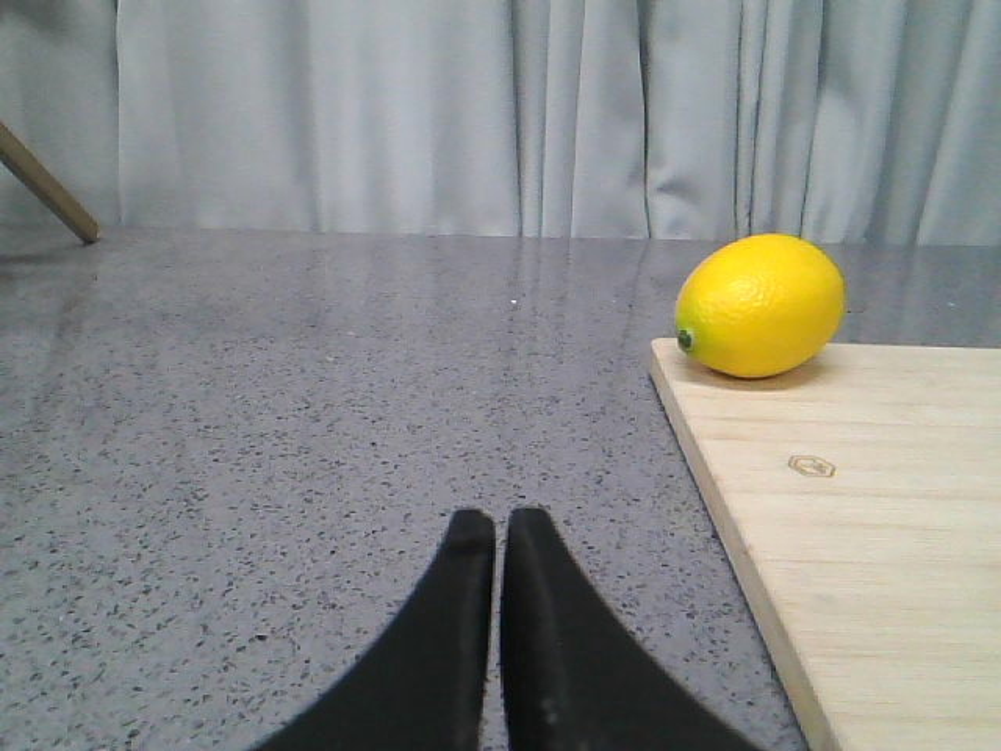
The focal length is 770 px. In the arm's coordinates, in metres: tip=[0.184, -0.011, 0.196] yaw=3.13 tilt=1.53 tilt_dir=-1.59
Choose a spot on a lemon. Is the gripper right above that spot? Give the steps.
Lemon: pixel (759, 305)
Where the gripper would land: below the picture
Gap right in the picture ≈ 0.122 m
Gap up in the picture ≈ 0.229 m
Picture right, in the arm's axes = (cos(yaw), sin(yaw)) = (cos(3.13), sin(3.13)) = (-1.000, 0.012)
Picture up, in the arm's axes = (-sin(yaw), cos(yaw)) = (-0.012, -1.000)
Move = gap right · picture right + gap up · picture up = 0.122 · (-1.000, 0.012) + 0.229 · (-0.012, -1.000) = (-0.125, -0.228) m
Goal = tip + move = (0.184, -0.011) + (-0.125, -0.228) = (0.059, -0.239) m
Distance to move = √((-0.125)² + (-0.228)²) = 0.260 m
Lined up (within 0.02 m)? 0.260 ≥ 0.02, so no
